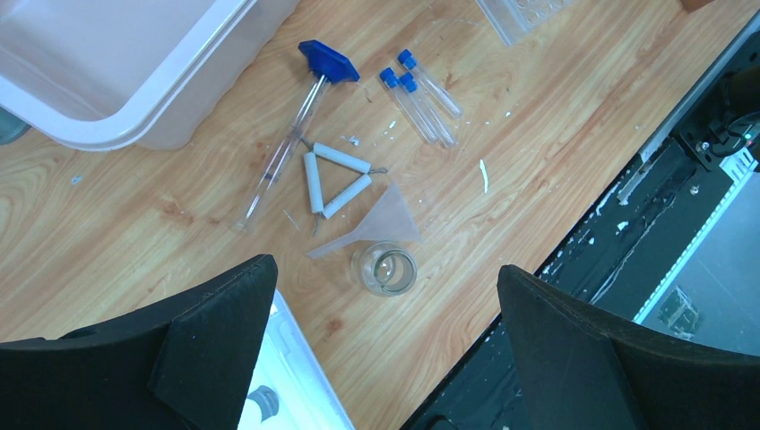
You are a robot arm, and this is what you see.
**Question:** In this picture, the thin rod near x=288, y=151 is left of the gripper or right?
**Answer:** Left.

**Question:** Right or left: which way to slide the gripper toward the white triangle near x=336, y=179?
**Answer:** Left.

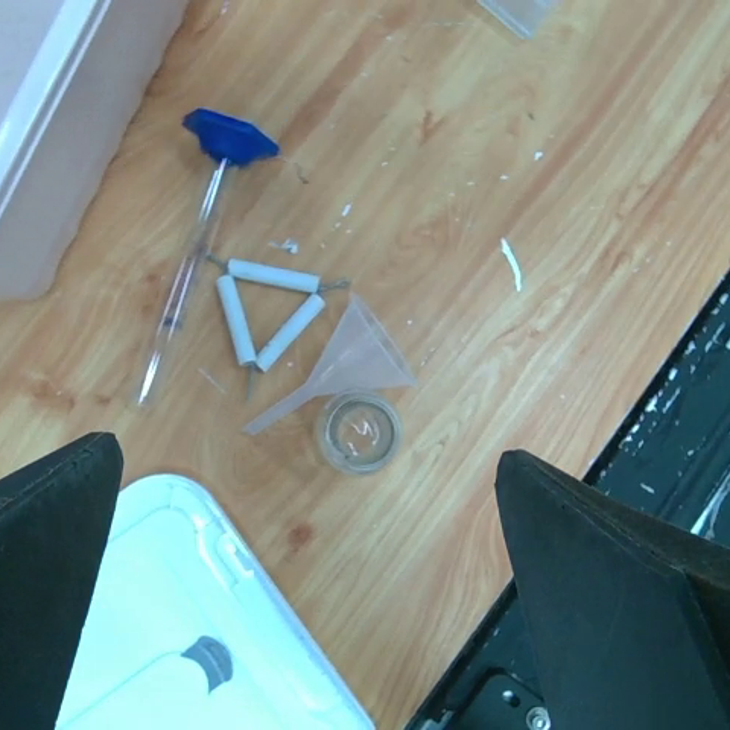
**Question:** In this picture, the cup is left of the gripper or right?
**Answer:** Right.

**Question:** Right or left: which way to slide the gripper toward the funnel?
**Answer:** Right.

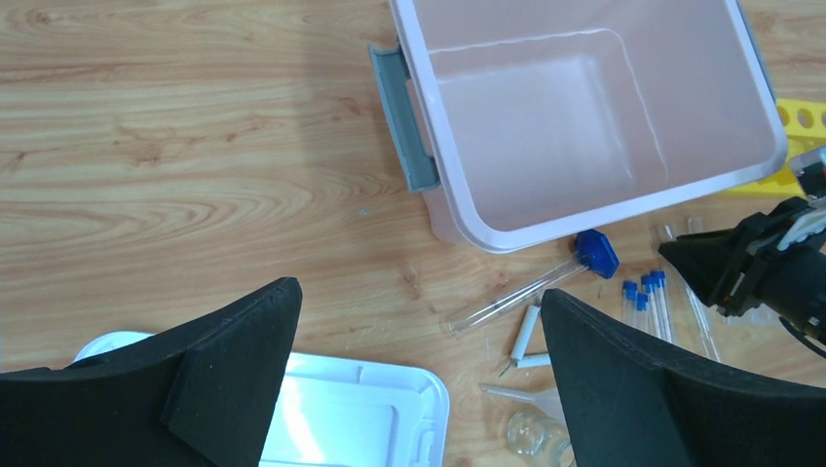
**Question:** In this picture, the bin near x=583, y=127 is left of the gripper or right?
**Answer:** Right.

